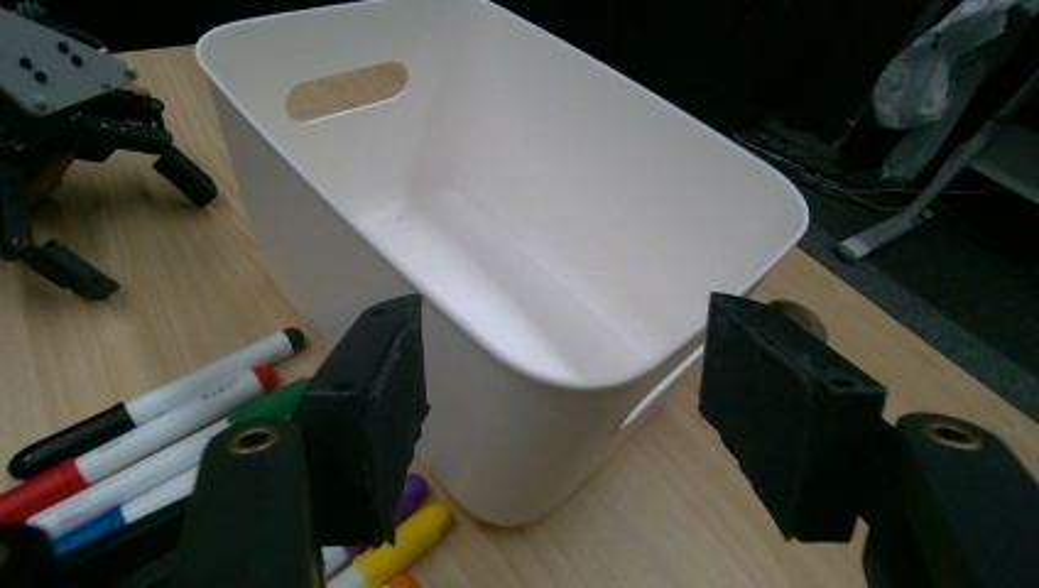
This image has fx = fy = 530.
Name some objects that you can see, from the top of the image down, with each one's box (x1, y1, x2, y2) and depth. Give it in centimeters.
1. white plastic bin: [198, 0, 806, 524], 36.9 cm
2. clear plastic bag: [872, 0, 1039, 181], 123.2 cm
3. black marker: [7, 328, 306, 480], 24.4 cm
4. red marker: [0, 365, 277, 524], 23.3 cm
5. green marker: [29, 377, 309, 539], 25.0 cm
6. blue marker: [51, 466, 198, 556], 24.0 cm
7. purple marker: [323, 473, 429, 576], 25.6 cm
8. yellow marker: [326, 505, 453, 588], 24.6 cm

